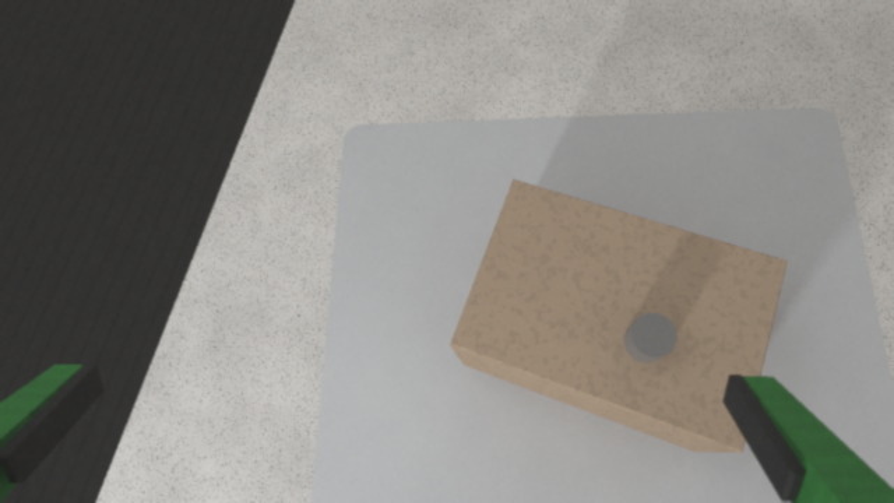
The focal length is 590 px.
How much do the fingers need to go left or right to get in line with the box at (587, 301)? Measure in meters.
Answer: Right: 0.076 m
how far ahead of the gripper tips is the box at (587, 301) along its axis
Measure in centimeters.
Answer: 20.2 cm
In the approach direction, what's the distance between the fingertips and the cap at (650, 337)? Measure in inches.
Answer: 6.6 in
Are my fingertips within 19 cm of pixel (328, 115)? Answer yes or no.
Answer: No
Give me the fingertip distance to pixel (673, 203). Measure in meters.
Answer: 0.371 m
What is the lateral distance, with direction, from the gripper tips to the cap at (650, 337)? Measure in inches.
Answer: Right: 4.0 in
